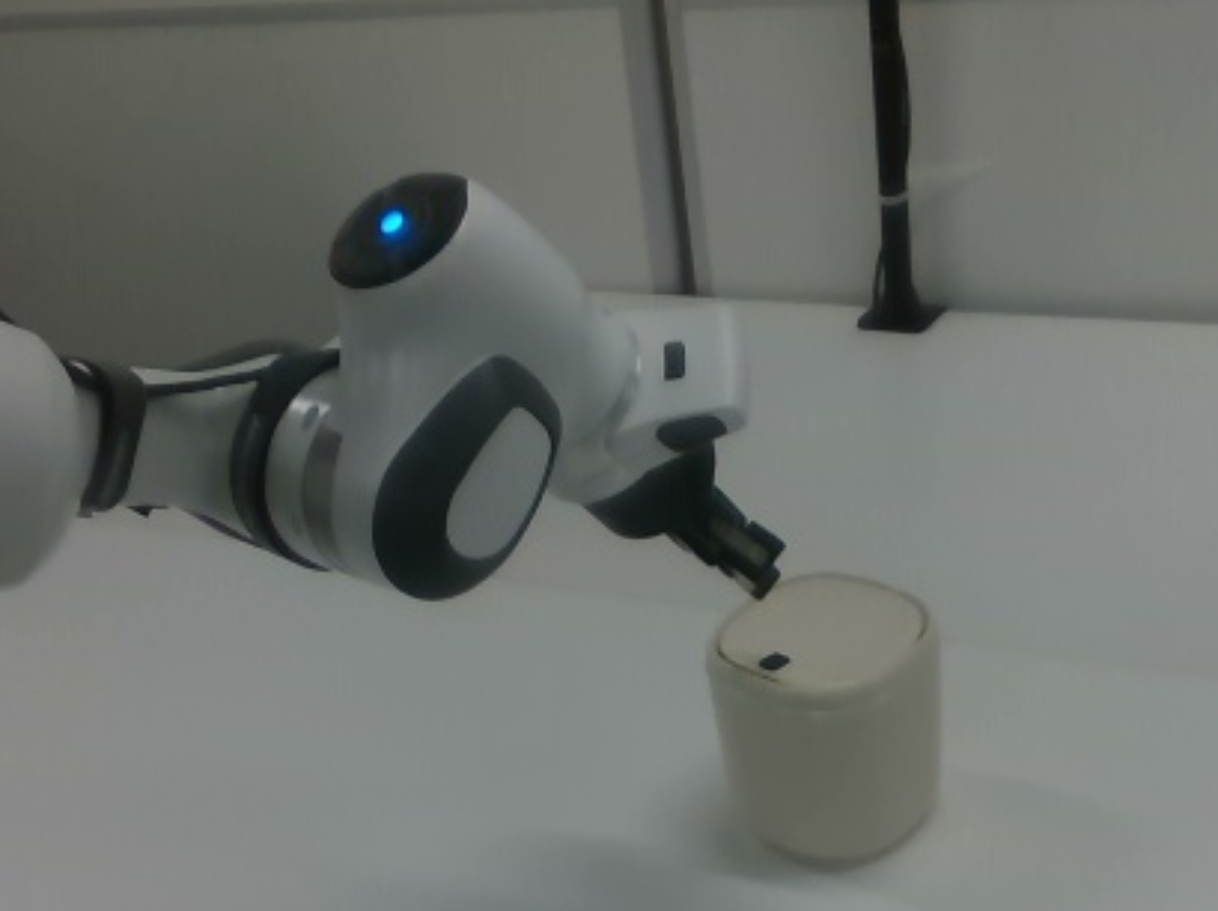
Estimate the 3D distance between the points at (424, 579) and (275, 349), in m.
0.159
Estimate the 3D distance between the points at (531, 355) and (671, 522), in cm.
15.6
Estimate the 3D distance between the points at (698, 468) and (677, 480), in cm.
1.6
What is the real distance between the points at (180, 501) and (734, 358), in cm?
26.7
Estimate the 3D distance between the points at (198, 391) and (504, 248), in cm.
15.9
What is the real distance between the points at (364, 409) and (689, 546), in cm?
24.8
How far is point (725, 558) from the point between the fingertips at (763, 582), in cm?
6.3
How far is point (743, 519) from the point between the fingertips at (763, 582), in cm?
7.3
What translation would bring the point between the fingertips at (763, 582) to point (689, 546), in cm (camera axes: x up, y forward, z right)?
1.4, -8.6, -4.6
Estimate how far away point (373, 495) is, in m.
0.772
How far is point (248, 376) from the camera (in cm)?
83.6
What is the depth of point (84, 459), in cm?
65.4
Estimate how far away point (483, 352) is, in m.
0.787
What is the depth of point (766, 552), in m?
0.951
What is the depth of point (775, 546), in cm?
95.1
